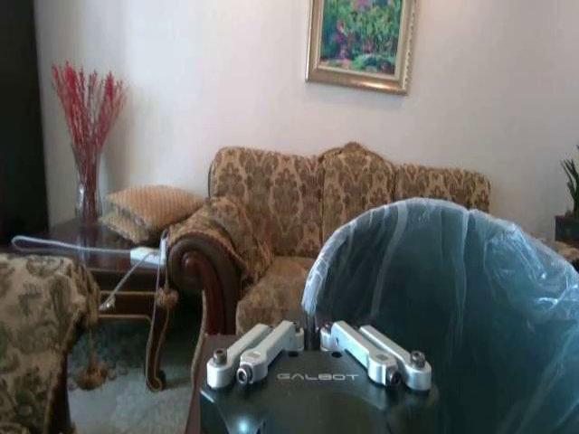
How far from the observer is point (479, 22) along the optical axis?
92.50 inches

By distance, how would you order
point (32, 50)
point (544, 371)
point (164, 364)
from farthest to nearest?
point (32, 50) > point (164, 364) > point (544, 371)

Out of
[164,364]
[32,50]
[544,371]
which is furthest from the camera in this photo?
[32,50]

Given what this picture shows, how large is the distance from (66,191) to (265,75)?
5.109 ft

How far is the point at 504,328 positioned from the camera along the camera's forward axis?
0.27 meters

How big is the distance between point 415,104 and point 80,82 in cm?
239.4

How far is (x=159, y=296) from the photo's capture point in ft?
4.51

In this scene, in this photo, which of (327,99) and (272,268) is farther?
(327,99)

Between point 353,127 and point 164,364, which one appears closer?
point 164,364

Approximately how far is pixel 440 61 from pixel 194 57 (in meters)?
1.90

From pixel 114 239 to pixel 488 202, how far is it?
253.1cm

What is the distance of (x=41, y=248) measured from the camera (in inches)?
60.25

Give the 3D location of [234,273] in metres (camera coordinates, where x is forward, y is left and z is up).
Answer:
(1.428, 0.284, -0.201)

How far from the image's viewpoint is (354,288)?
28.1cm

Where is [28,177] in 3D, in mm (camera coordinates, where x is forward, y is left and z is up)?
(1881, 1702, 194)

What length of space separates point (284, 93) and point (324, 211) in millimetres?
744

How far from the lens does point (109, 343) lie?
5.758ft

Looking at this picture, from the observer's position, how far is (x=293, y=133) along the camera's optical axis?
2.26 metres

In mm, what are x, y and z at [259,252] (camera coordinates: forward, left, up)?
(1574, 182, -137)

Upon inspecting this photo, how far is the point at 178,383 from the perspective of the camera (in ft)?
4.99

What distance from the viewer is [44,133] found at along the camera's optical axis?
6.626ft

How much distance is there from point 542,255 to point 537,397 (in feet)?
0.29

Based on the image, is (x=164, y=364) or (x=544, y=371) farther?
(x=164, y=364)
